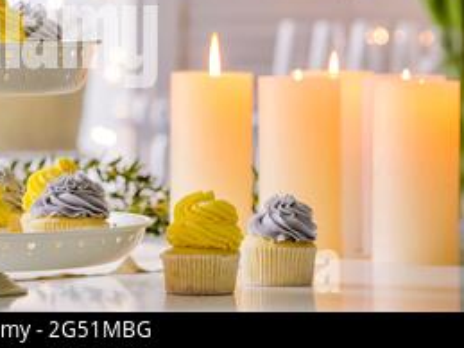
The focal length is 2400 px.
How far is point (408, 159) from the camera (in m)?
2.267
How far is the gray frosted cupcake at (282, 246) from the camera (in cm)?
201.1
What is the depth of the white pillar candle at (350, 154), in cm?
226.2
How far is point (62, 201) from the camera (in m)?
1.930
